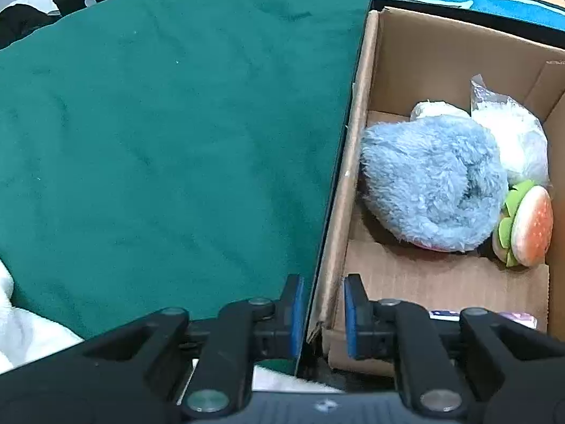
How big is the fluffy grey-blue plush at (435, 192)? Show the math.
True span: about 7.1 cm
Edges: (429, 117), (440, 249)
Span in the image = sqrt((440 - 429)^2 + (249 - 117)^2) = 132 px
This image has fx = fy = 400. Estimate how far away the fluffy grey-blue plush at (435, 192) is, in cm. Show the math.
Depth = focal length * true span / span in the image = 400 * 7.1 / 132 = 21.5 cm
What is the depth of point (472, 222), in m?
0.208
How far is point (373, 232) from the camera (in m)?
0.246
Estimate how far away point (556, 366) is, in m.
0.061
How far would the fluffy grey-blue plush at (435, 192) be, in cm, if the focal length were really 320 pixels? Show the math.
Depth = focal length * true span / span in the image = 320 * 7.1 / 132 = 17.2 cm
